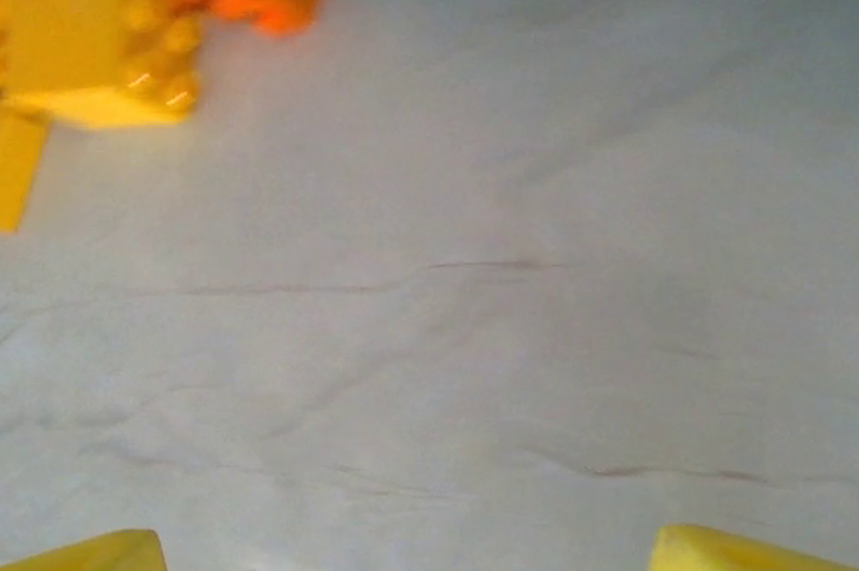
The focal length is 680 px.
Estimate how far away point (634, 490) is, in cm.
15.8
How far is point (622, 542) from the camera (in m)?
0.16
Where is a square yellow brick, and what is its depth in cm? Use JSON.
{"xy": [103, 49], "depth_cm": 17.1}
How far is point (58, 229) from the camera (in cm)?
21.6
